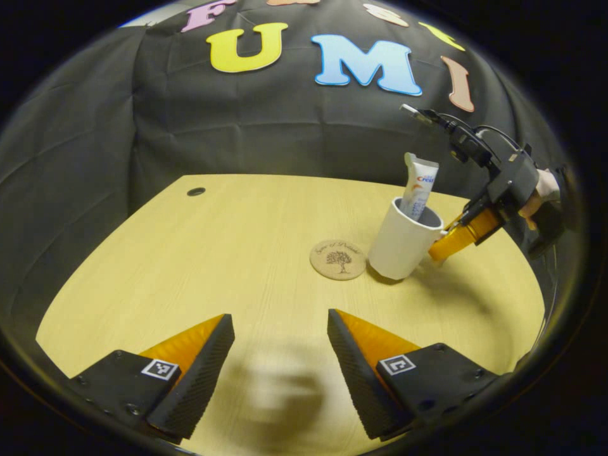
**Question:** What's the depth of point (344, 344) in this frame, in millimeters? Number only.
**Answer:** 102

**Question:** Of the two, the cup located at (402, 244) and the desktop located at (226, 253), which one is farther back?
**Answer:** desktop

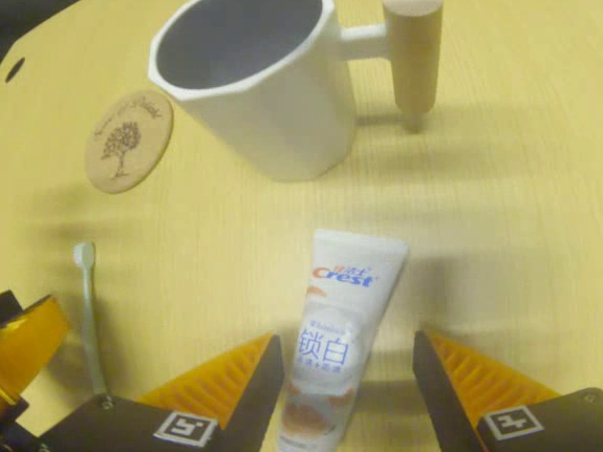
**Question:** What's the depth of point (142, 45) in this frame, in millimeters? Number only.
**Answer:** 272

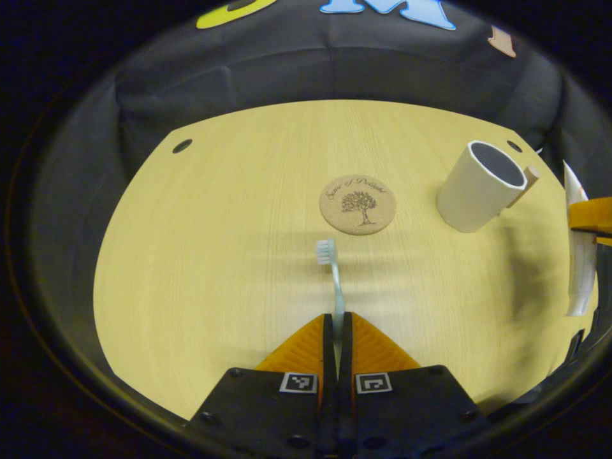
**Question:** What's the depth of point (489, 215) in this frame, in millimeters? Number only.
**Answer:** 146

